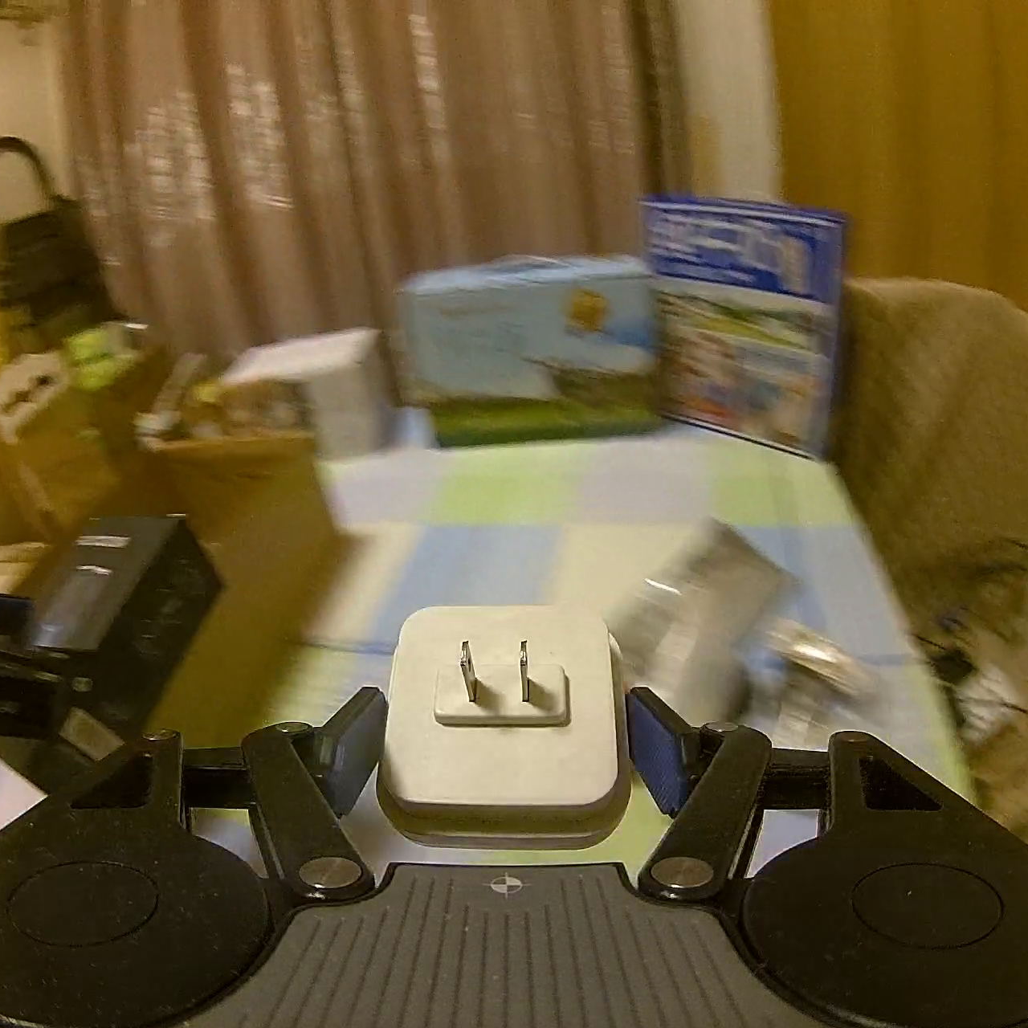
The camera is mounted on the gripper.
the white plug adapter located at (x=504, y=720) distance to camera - 12.4 cm.
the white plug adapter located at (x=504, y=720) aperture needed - 5.2 cm.
